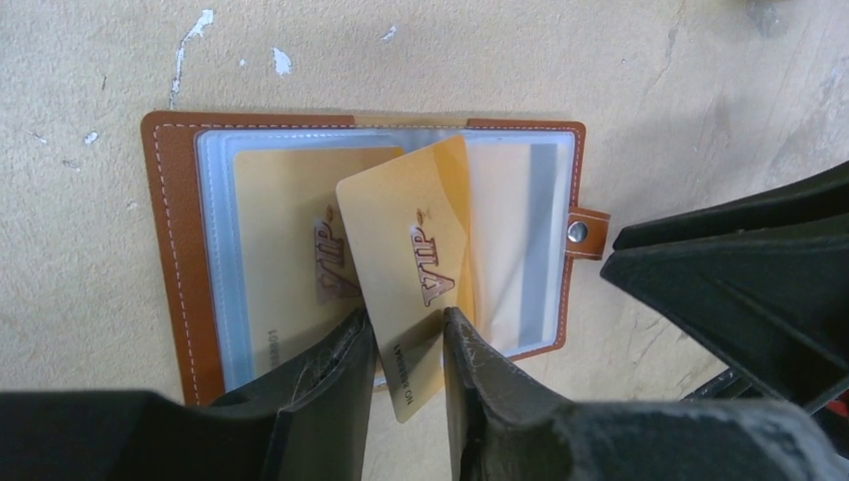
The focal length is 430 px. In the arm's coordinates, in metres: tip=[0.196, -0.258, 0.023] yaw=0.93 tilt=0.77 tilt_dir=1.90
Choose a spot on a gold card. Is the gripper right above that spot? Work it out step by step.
Gold card: pixel (404, 199)
Where the gripper would land: (408, 317)
Error right in the picture ~ -0.003 m
Error up in the picture ~ 0.040 m
Picture right, in the arm's axes = (cos(yaw), sin(yaw)) = (cos(0.93), sin(0.93)) = (0.598, 0.802)
Picture up, in the arm's axes = (-sin(yaw), cos(yaw)) = (-0.802, 0.598)
Move = error right * picture right + error up * picture up = -0.003 * (0.598, 0.802) + 0.040 * (-0.802, 0.598) = (-0.034, 0.022) m
Goal = tip + move = (0.196, -0.258) + (-0.034, 0.022) = (0.162, -0.236) m
Distance to move = sqrt((-0.034)**2 + 0.022**2) = 0.040 m
Lined up (within 0.02 m)? 0.040 >= 0.02, so no
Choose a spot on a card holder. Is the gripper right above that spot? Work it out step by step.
Card holder: pixel (195, 142)
Where the gripper would land: (408, 317)
Error right in the picture ~ -0.059 m
Error up in the picture ~ 0.057 m
Picture right, in the arm's axes = (cos(yaw), sin(yaw)) = (cos(0.93), sin(0.93)) = (0.598, 0.802)
Picture up, in the arm's axes = (-sin(yaw), cos(yaw)) = (-0.802, 0.598)
Move = error right * picture right + error up * picture up = -0.059 * (0.598, 0.802) + 0.057 * (-0.802, 0.598) = (-0.081, -0.013) m
Goal = tip + move = (0.196, -0.258) + (-0.081, -0.013) = (0.115, -0.271) m
Distance to move = sqrt((-0.081)**2 + (-0.013)**2) = 0.082 m
Lined up (within 0.02 m)? 0.082 >= 0.02, so no
